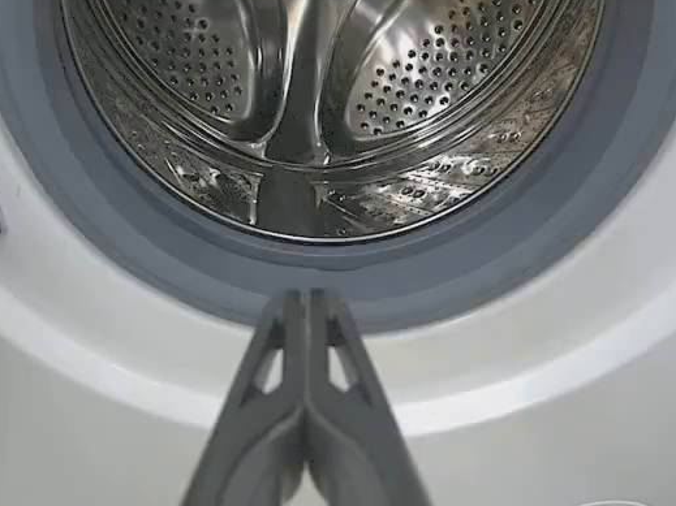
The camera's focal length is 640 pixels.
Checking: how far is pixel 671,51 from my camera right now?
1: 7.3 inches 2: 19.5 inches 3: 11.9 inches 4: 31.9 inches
3
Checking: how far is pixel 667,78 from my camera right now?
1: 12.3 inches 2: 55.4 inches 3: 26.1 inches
1
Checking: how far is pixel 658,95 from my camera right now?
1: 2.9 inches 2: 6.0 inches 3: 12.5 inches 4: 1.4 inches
3
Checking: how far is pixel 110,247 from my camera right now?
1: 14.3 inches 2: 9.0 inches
1
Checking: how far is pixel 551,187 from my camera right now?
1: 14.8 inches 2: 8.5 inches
1
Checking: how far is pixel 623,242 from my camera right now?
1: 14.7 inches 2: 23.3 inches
1
